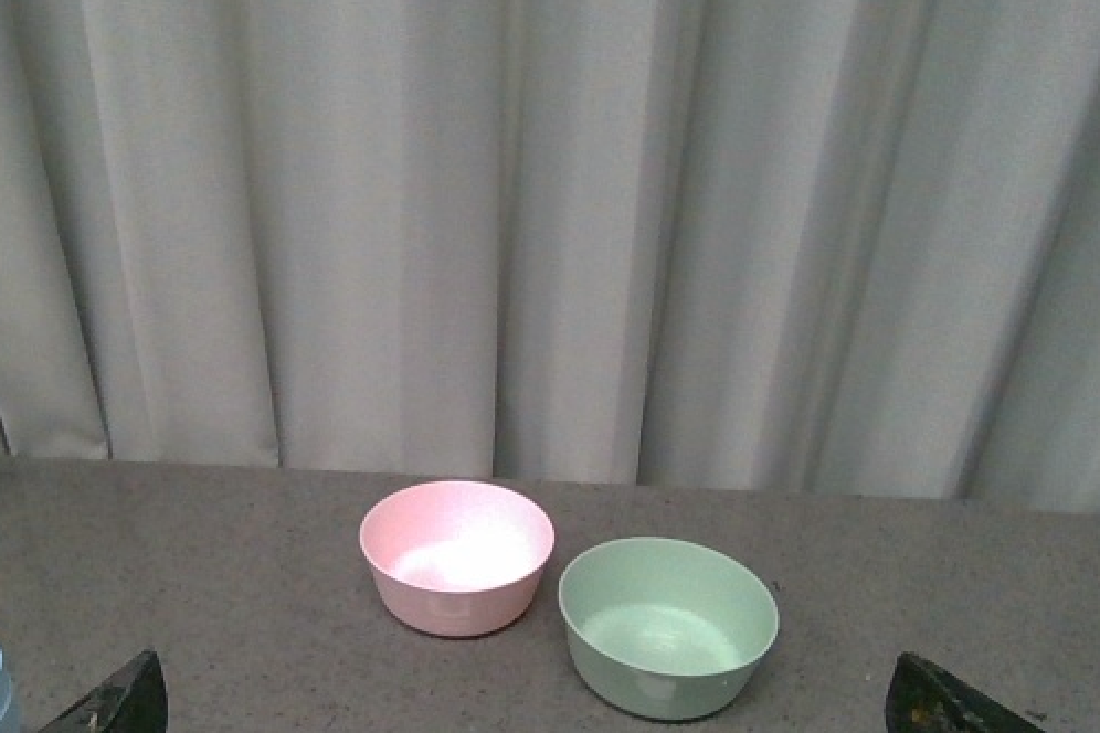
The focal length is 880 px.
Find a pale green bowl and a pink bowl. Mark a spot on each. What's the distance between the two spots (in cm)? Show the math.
Pale green bowl: at (672, 623), depth ~ 53.5 cm
Pink bowl: at (458, 550), depth ~ 60.1 cm
Offset across the image ~ 13.5 cm
Depth offset = 60.1 - 53.5 = 6.6 cm
Distance = sqrt(offset across the image**2 + depth offset**2) = sqrt(13.5**2 + 6.6**2) = 15.0 cm
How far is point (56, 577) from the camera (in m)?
0.590
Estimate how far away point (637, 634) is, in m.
0.531
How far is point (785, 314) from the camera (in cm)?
62.0
